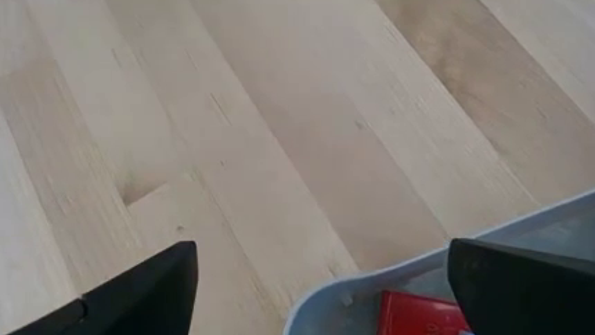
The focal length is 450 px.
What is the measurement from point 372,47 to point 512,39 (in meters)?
0.08

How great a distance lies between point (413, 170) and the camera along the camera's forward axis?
9.46 inches

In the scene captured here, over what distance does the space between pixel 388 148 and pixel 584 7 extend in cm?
13.4

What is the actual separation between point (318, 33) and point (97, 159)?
15.3 centimetres

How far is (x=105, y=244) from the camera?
25.3 cm

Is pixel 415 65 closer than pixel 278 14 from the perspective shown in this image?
Yes

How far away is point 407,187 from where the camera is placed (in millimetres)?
238

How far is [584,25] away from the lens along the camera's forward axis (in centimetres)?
25.0

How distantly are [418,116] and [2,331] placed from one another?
264 mm

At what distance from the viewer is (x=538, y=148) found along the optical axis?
234mm

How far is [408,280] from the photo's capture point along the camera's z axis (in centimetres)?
21.6

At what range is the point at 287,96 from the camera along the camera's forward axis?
26.3cm

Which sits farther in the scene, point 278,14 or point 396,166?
point 278,14

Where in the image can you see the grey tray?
(400, 283)

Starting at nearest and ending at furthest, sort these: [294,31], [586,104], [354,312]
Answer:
[354,312]
[586,104]
[294,31]

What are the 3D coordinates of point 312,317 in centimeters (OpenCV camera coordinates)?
(0.5, 5.3, 15.6)

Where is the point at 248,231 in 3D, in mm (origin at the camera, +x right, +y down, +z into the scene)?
(-27, 35, 243)

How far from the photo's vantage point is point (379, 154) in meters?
0.24
